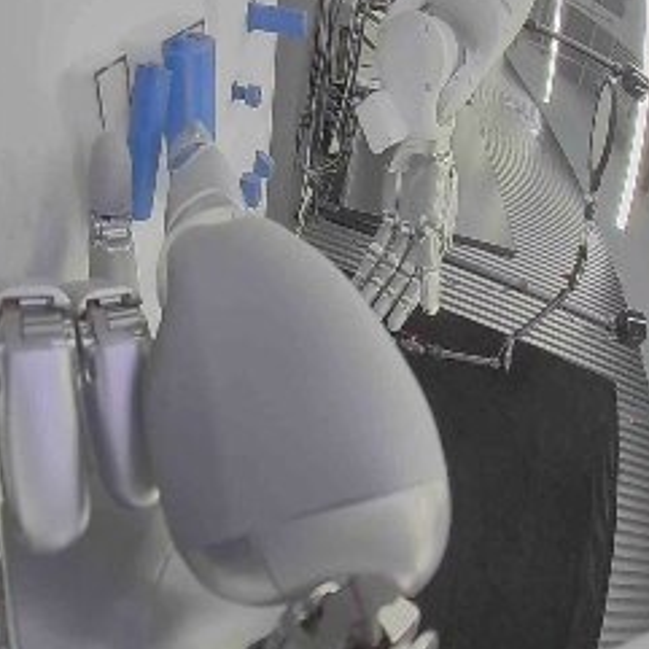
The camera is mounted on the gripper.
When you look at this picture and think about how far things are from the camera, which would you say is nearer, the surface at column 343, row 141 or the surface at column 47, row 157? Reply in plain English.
The surface at column 47, row 157 is closest.
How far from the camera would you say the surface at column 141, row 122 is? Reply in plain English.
Close to 123 mm.
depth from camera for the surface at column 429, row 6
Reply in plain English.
I'd say 342 mm.
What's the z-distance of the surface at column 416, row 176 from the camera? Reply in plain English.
Close to 402 mm.
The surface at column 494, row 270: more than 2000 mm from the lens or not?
no
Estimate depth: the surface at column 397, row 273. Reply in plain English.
Approximately 433 mm.
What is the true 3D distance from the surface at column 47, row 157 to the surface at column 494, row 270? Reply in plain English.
It comes to 1129 mm.
